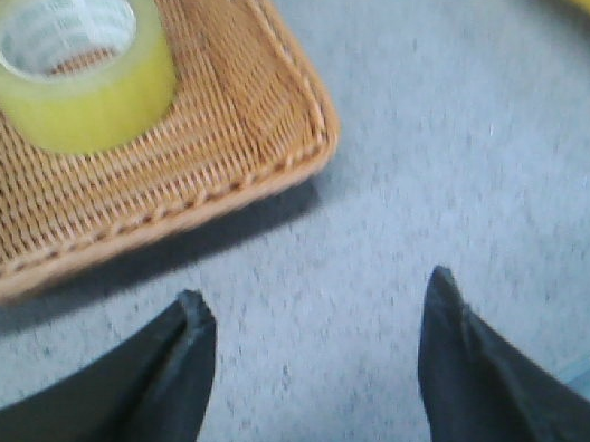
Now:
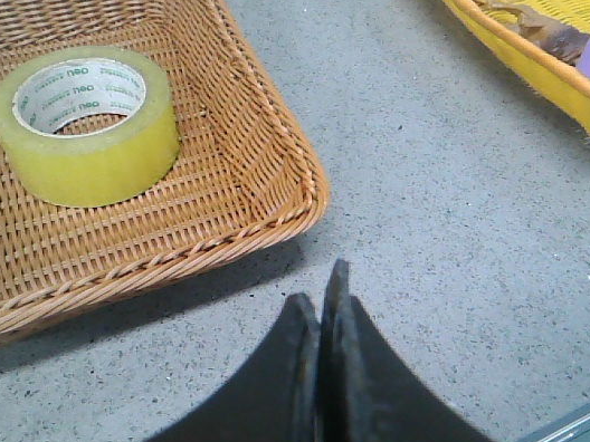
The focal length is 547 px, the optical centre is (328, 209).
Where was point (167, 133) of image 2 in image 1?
[162, 67]
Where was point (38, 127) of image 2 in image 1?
[26, 69]
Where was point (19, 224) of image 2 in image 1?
[20, 177]
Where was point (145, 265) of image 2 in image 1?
[152, 216]
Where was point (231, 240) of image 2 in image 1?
[240, 186]
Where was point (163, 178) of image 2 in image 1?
[164, 117]
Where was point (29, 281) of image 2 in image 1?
[37, 238]
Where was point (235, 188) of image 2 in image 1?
[240, 125]
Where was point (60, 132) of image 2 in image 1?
[52, 72]
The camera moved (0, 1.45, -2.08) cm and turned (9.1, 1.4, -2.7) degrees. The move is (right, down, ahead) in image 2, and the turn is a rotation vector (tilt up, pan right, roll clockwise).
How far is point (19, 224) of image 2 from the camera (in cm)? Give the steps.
In image 1: (20, 177)
Lens distortion: small
Corrected for the turn = (20, 177) rotated by (-9.1, -1.4, 2.7) degrees = (2, 249)
Disparity in y = 249 - 224 = 25 px
Pixels from centre = 249 - 209 = 40 px
Depth = (focal length * move down - pixels from centre * move ahead) / disparity = (547 * 1.45 - 40 * (-2.08)) / 25 = (793.15 - (-83.2)) / 25 = 876.35 / 25 = 35.1 cm
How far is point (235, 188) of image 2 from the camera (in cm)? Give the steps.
In image 1: (240, 125)
Lens distortion: small
Corrected for the turn = (240, 125) rotated by (-9.1, -1.4, 2.7) degrees = (229, 208)
Disparity in y = 208 - 188 = 20 px
Pixels from centre = 208 - 209 = -1 px
Depth = (focal length * move down - pixels from centre * move ahead) / disparity = (547 * 1.45 - (-1) * (-2.08)) / 20 = (793.15 - 2.08) / 20 = 791.07 / 20 = 39.6 cm
